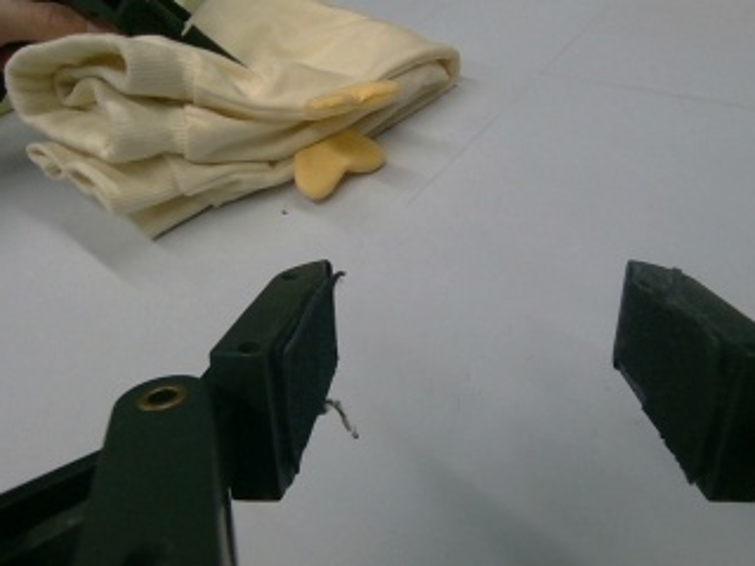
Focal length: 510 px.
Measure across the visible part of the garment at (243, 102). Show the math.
Actual size ≈ 22.8 cm
Opposite edges: (30, 157), (453, 49)
Apparent size = √((453 − 30)² + (157 − 49)²) = 437 px
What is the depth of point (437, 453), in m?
0.162
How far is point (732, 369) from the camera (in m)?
0.072
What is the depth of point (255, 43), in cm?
28.8
